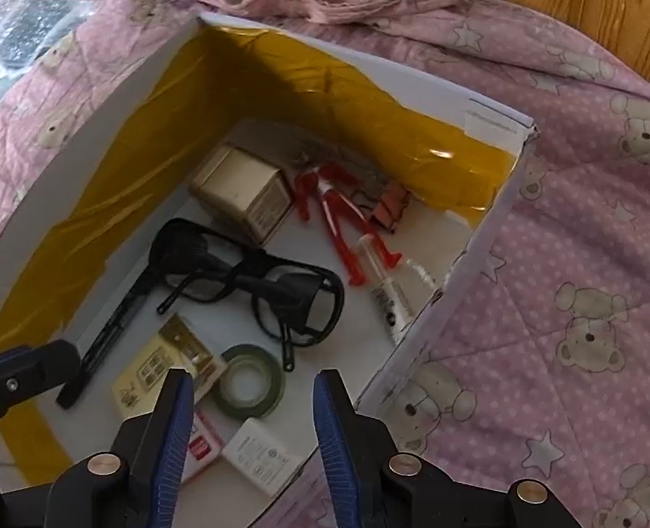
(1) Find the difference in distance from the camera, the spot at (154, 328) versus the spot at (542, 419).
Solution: 64 millimetres.
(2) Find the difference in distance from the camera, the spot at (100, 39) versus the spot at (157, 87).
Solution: 145 millimetres.
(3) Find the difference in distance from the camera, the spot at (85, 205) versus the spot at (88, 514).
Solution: 200 millimetres.
